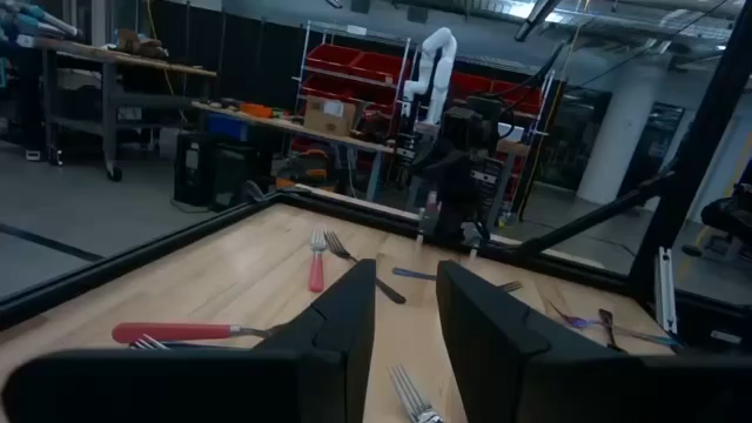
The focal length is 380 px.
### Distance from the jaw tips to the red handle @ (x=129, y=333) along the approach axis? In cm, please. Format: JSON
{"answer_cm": 17.7}

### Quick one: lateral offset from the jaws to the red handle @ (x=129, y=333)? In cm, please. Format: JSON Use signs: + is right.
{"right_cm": -22.8}

